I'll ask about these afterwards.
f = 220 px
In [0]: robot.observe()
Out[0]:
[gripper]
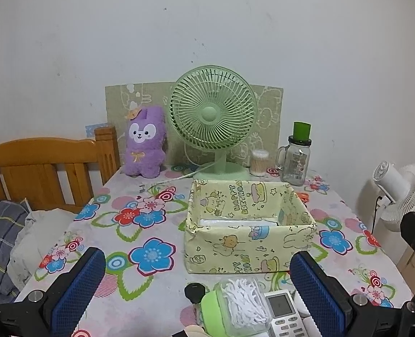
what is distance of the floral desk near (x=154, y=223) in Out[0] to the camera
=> 18.1 in
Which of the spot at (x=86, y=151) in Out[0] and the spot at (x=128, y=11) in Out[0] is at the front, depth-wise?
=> the spot at (x=128, y=11) in Out[0]
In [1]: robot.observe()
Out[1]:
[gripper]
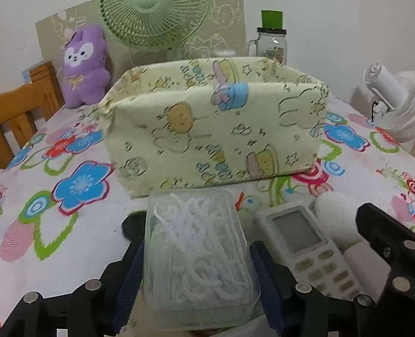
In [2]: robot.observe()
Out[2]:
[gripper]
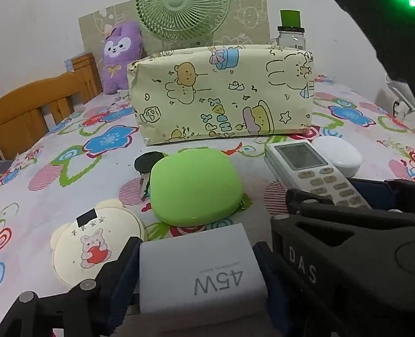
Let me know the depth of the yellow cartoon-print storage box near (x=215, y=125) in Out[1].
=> 6.7 in
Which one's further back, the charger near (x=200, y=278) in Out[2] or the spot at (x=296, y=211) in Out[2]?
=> the spot at (x=296, y=211) in Out[2]
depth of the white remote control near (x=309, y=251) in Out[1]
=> 5.2 in
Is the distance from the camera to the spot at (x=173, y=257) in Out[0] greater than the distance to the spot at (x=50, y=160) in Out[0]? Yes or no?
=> no
